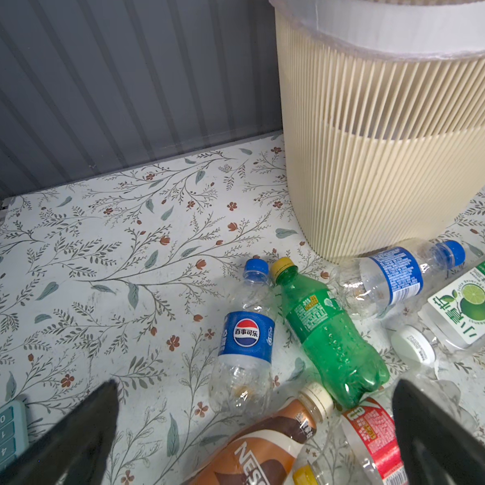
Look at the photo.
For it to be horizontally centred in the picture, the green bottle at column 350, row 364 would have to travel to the left.
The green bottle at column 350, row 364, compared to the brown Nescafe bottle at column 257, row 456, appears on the right side in the image.
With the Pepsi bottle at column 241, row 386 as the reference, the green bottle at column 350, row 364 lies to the right in the picture.
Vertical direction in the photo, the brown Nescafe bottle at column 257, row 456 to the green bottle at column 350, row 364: up.
